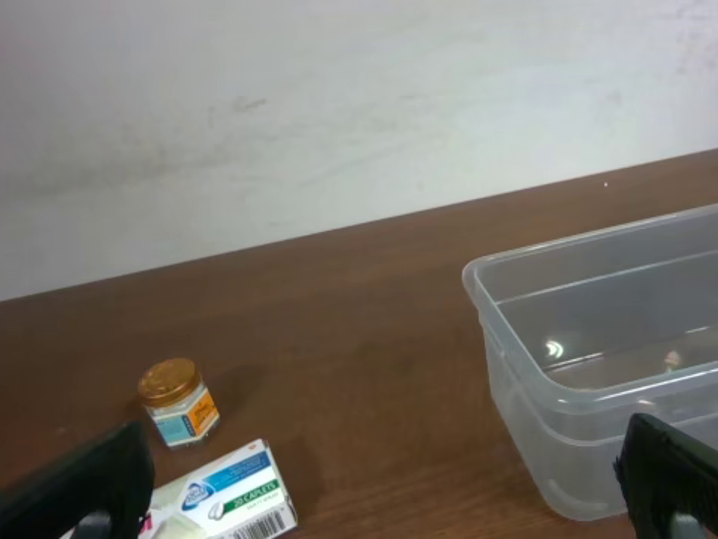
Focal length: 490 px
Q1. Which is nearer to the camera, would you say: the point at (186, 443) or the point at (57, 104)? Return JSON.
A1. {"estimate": "point at (186, 443)"}

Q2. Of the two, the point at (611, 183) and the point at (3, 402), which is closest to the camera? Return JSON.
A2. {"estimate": "point at (3, 402)"}

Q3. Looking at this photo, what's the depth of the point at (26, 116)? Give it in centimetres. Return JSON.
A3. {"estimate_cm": 52.4}

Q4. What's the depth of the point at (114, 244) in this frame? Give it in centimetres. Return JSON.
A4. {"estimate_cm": 59.9}

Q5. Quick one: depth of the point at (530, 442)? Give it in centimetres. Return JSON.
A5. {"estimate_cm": 25.6}

